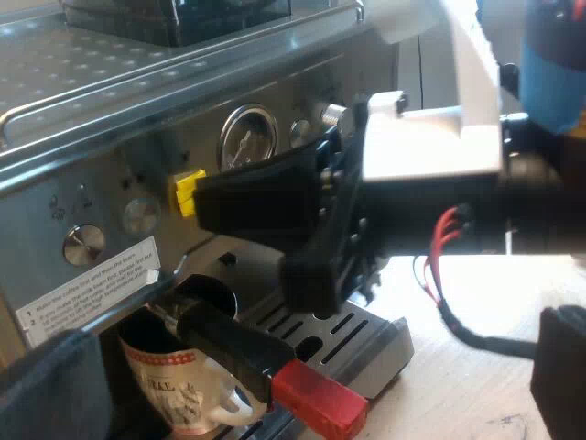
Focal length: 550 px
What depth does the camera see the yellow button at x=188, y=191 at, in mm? 270mm, roughly.
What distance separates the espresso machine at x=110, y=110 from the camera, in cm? Roughly 23.3cm from the viewpoint.
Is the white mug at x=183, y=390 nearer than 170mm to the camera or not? no
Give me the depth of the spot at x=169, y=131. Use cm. Around 25.3cm.
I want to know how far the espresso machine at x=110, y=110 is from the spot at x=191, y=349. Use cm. Just about 17.2cm.
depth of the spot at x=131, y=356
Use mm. It's about 363mm away.
